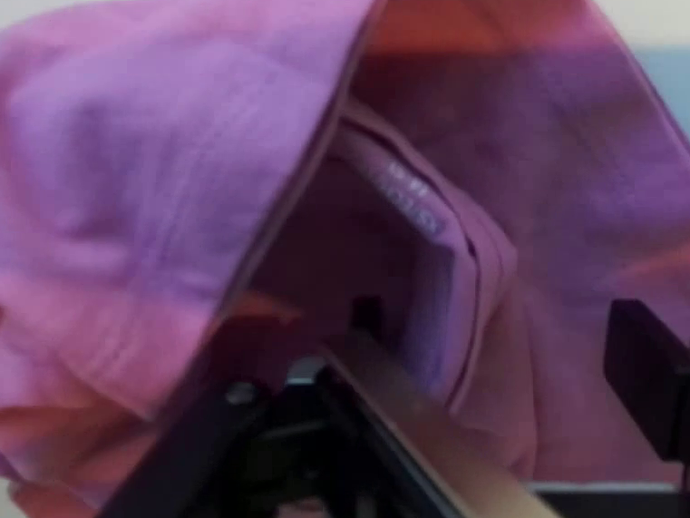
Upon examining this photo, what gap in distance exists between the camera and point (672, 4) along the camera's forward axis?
0.433 feet

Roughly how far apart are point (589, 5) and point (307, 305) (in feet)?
0.299

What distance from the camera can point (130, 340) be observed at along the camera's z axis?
0.375 feet

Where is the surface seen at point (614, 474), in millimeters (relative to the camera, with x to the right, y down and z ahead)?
(70, 56, 171)

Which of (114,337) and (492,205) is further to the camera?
(492,205)

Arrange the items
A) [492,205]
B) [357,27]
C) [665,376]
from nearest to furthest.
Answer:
[357,27]
[665,376]
[492,205]

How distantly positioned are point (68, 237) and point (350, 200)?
0.209 feet

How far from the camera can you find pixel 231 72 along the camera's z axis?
0.363ft

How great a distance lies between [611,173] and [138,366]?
105 millimetres

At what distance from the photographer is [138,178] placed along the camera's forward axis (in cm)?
11.3

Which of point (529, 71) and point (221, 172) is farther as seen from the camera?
point (529, 71)

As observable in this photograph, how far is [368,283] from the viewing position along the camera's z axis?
6.39 inches

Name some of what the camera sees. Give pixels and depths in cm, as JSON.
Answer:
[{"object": "t-shirt", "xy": [183, 122], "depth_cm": 11.0}]

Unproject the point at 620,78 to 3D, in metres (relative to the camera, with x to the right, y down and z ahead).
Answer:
(0.056, -0.037, 0.133)

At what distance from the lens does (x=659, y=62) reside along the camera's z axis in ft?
0.451

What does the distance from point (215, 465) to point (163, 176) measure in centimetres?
4.7

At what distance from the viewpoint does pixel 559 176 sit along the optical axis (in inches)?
5.82

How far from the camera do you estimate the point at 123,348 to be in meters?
0.114
